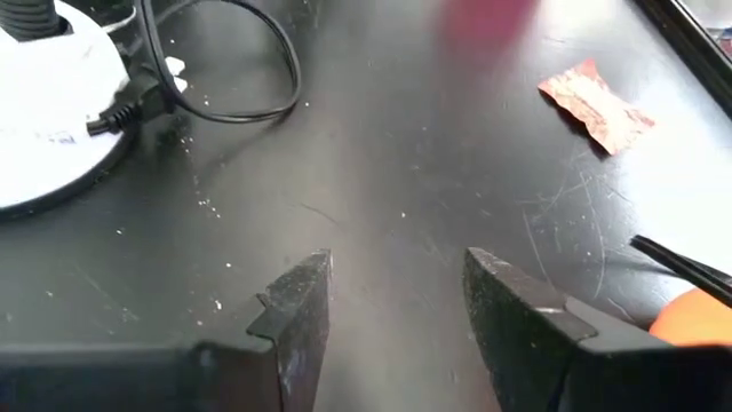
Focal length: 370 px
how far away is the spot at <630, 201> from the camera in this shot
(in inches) 11.0 inches
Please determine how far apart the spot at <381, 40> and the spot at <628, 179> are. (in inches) 8.8 inches
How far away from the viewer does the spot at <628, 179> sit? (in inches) 11.4 inches
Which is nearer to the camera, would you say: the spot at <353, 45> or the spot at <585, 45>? The spot at <353, 45>
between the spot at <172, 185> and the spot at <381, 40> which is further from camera The spot at <381, 40>
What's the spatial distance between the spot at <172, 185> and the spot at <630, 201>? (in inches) 12.4 inches
